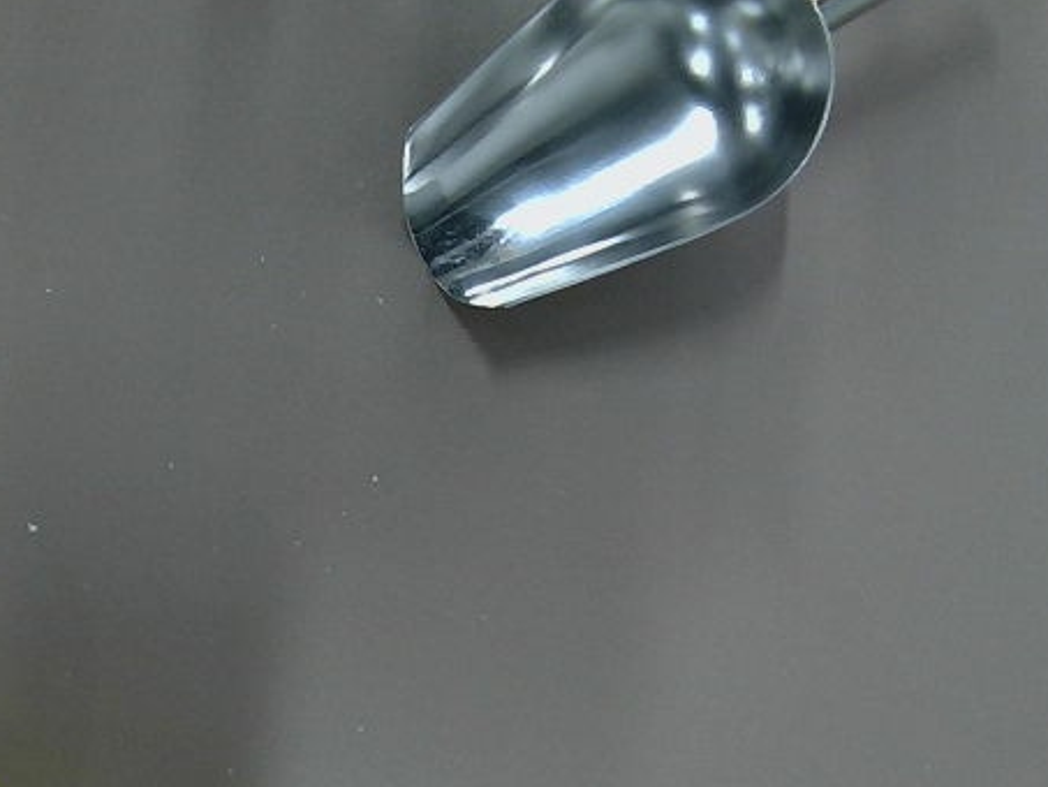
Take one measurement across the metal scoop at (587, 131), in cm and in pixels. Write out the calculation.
True span ≈ 14.8 cm
Edges: (403, 201), (830, 41)
Span in the image = √((830 − 403)² + (201 − 41)²) = 456 px
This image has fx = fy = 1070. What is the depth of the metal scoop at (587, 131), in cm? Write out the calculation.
Depth = focal length × true span ÷ span in the image = 1070 × 14.8 ÷ 456 = 34.7 cm
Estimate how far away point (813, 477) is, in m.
0.382
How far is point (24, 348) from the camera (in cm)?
37.1
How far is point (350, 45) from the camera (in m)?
0.382
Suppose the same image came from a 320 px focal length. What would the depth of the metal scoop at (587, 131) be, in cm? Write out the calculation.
Depth = focal length × true span ÷ span in the image = 320 × 14.8 ÷ 456 = 10.4 cm
